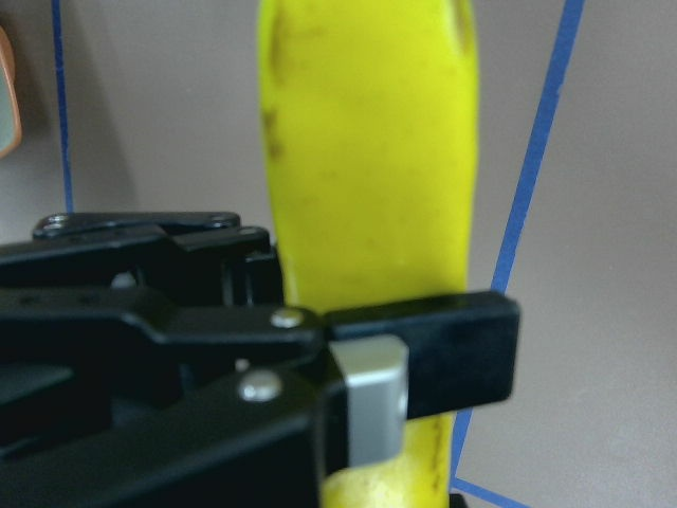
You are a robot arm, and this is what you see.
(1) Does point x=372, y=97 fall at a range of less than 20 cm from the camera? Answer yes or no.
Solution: Yes.
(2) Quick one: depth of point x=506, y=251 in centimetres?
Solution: Approx. 31.9 cm.
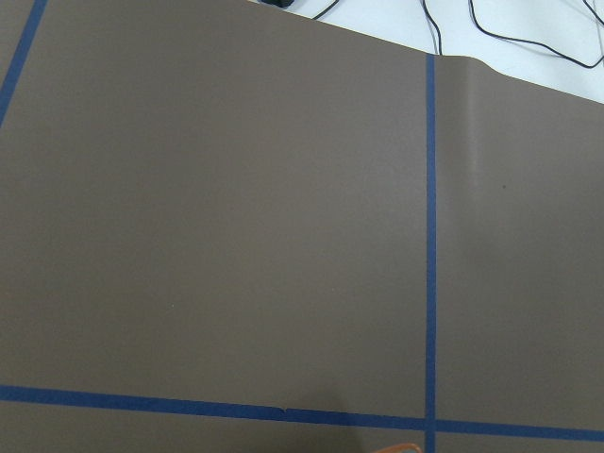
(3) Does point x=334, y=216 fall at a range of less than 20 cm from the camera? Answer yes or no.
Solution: No.
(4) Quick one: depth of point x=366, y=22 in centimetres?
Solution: Approx. 64.1 cm.
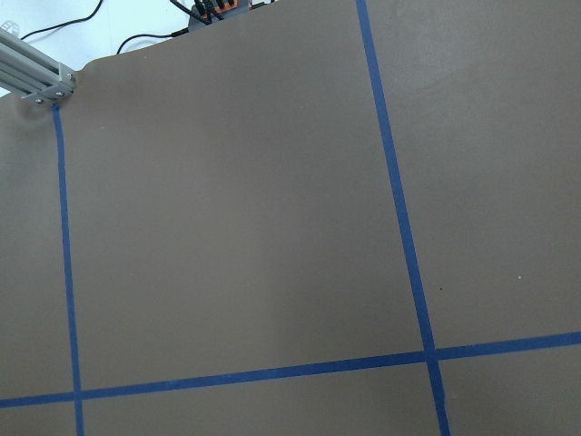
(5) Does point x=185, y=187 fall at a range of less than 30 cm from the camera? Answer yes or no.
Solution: No.
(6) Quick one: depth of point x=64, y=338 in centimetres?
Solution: Approx. 49.7 cm.
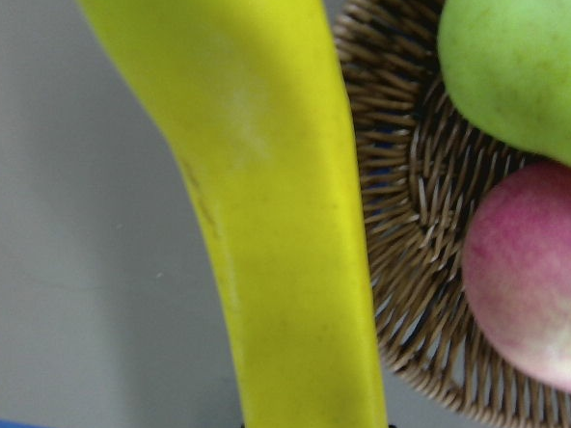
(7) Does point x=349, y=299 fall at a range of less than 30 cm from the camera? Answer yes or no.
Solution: Yes.
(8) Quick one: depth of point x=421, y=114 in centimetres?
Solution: Approx. 19.2 cm.
